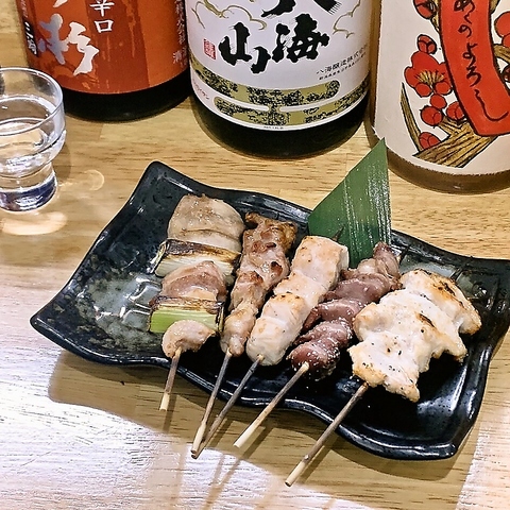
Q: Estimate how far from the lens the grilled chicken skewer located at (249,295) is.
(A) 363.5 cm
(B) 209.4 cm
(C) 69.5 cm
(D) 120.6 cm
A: C
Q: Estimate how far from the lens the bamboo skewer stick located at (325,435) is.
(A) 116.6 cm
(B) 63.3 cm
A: B
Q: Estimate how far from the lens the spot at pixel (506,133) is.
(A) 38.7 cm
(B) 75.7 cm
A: B
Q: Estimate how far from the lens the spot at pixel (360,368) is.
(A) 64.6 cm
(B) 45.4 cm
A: A
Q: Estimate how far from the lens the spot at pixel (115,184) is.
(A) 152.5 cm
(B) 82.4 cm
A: B
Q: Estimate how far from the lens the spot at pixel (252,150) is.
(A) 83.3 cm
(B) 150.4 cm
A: A
